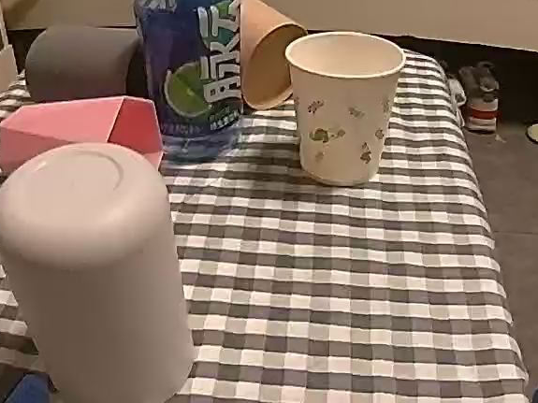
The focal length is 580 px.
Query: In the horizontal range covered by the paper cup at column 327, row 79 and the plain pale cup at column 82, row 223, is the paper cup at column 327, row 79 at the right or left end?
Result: right
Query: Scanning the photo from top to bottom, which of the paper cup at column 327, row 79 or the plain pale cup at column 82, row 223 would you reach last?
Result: the plain pale cup
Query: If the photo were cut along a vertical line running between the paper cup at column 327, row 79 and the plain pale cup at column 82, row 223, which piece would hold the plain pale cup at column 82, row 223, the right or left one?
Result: left
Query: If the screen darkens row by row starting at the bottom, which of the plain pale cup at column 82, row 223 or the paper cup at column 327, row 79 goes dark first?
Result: the plain pale cup
